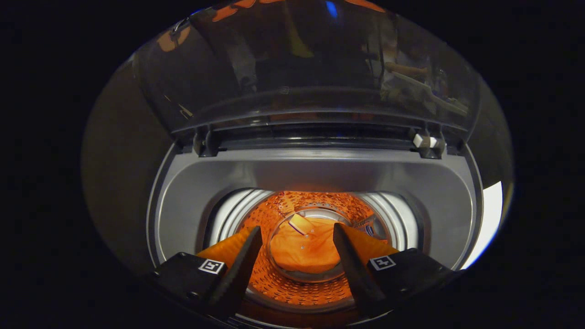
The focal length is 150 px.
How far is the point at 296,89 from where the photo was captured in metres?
0.099
